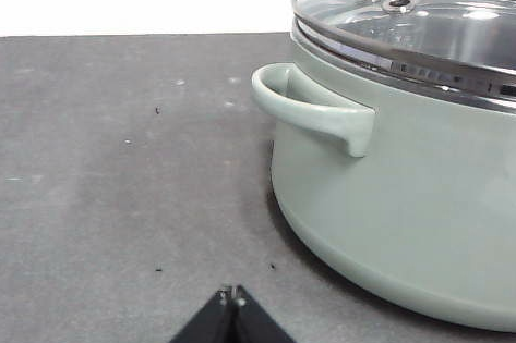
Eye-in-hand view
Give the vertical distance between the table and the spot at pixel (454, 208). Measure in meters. 0.085 m.
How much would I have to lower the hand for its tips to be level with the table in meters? 0.114 m.
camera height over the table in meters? 0.208 m.
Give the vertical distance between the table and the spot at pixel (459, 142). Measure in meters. 0.115 m.
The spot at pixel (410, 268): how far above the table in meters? 0.046 m.
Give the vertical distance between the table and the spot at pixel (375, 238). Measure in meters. 0.054 m.
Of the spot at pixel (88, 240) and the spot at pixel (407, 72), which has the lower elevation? The spot at pixel (88, 240).
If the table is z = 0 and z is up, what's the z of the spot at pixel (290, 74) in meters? 0.115 m.
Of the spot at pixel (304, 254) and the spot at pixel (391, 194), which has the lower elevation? The spot at pixel (304, 254).
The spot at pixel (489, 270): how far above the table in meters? 0.057 m.
